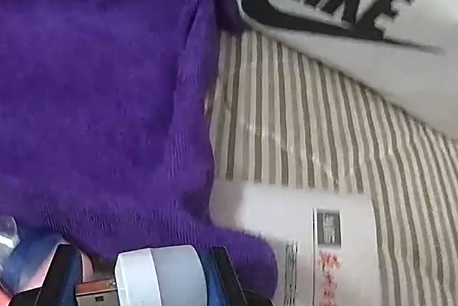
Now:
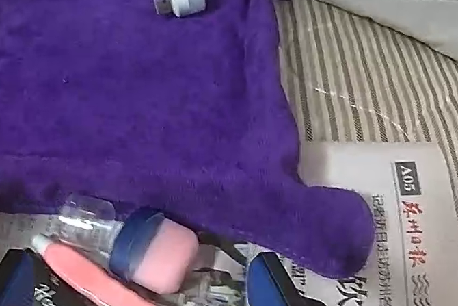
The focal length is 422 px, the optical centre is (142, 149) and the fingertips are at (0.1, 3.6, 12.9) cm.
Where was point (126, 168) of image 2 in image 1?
[32, 183]
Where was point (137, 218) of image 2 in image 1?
[33, 235]
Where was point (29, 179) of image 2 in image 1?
out of view
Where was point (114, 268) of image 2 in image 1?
[5, 283]
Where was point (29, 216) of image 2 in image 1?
out of view
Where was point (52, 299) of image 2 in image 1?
out of view
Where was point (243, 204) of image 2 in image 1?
[137, 235]
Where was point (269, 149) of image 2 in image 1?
[175, 181]
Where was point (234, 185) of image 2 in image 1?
[128, 214]
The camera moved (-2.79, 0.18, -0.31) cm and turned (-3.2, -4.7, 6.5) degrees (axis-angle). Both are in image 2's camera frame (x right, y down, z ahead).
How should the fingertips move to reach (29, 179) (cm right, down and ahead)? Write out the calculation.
Match in image 1: out of view, so can't triangulate
Depth by eye ≈ 20.2 cm
Right of the camera ≈ -5.6 cm
Down from the camera ≈ 1.5 cm
From the fingertips = (right, down, depth) - fingertips = (-5.6, 1.5, 20.2) - (0.1, 3.6, 12.9) = (-5.7, -2.1, 7.3) cm
Is that point where the fingertips would close? no
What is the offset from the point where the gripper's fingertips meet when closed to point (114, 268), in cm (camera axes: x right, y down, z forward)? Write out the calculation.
Match in image 1: (5, 283)
Lens distortion: too large to triangulate
Depth by eye ≈ 18.8 cm
Right of the camera ≈ -1.3 cm
Down from the camera ≈ 5.5 cm
From the fingertips = (right, down, depth) - fingertips = (-1.3, 5.5, 18.8) - (0.1, 3.6, 12.9) = (-1.4, 1.9, 5.9) cm
Is that point where the fingertips would close? no
